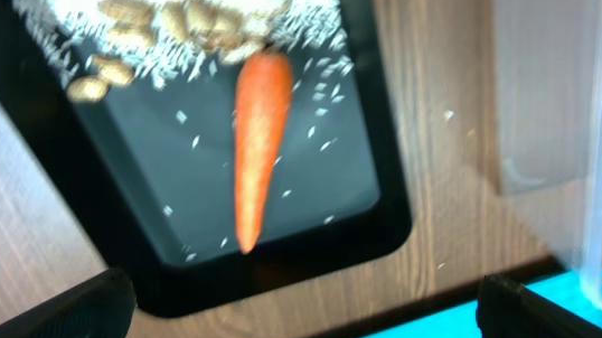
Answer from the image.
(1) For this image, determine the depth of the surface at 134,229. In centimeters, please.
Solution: 24.6 centimeters.
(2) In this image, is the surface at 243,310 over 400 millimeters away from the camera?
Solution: No.
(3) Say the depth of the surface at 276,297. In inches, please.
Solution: 11.6 inches.
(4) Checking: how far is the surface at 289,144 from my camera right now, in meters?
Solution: 0.237 meters.
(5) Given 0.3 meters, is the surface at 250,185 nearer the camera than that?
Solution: Yes.
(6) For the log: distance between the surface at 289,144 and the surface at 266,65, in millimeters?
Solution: 60 millimeters.
